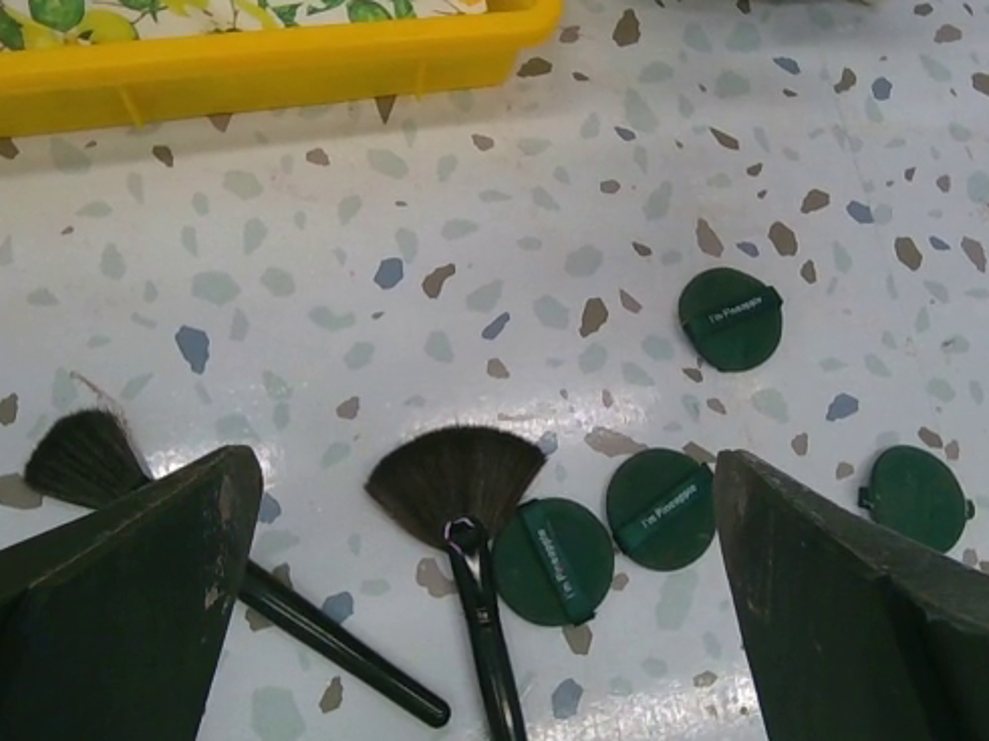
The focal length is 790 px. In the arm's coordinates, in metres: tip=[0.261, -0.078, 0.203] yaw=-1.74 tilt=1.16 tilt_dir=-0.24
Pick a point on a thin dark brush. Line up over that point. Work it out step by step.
Thin dark brush: at (450, 472)
Spot straight below the gripper: (432, 533)
Gap right in the image ≈ 0.006 m
Gap up in the image ≈ 0.024 m
Image right, in the arm's axes = (cos(yaw), sin(yaw)) = (cos(-1.74), sin(-1.74)) = (-0.168, -0.986)
Image up, in the arm's axes = (-sin(yaw), cos(yaw)) = (0.986, -0.168)
Move = gap right × image right + gap up × image up = 0.006 × (-0.168, -0.986) + 0.024 × (0.986, -0.168) = (0.023, -0.010) m
New position = tip + move = (0.261, -0.078) + (0.023, -0.010) = (0.284, -0.088) m
Distance to move = √(0.023² + (-0.010)²) = 0.025 m
Lined up to begin with (within 0.02 m)? 0.025 ≥ 0.02, so no
